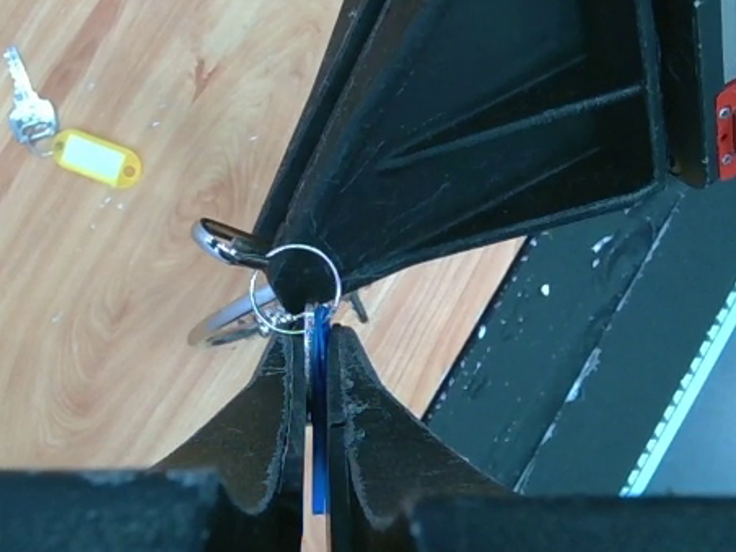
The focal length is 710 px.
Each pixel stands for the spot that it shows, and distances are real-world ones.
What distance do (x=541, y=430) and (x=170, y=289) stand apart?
0.221 m

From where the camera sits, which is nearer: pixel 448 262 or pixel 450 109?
pixel 450 109

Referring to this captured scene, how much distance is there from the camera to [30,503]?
32mm

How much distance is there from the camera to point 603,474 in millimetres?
408

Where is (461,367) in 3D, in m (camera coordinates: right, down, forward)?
(0.052, 0.051, 0.401)

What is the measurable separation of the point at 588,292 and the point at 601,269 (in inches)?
0.60

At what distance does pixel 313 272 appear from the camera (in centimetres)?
14.2

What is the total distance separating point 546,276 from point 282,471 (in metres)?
0.350

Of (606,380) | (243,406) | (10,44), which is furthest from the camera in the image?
(606,380)

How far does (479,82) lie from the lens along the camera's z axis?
129 mm

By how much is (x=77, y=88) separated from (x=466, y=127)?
306mm

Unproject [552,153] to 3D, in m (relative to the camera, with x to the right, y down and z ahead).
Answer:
(0.037, -0.025, 0.143)

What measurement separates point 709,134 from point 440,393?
291 mm

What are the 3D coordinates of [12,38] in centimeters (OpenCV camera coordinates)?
(-19.3, -12.9, 36.5)

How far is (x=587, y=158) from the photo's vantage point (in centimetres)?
14.4

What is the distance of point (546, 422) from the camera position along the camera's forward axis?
0.406m

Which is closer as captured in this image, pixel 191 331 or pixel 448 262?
pixel 191 331

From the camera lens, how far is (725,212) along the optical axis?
1.383ft

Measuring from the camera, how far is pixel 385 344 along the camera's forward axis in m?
0.395

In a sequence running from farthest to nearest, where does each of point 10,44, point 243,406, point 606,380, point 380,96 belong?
point 606,380, point 10,44, point 380,96, point 243,406

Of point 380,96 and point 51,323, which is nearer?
point 380,96

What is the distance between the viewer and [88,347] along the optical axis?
1.215ft

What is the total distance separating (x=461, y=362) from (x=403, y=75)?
0.297 meters
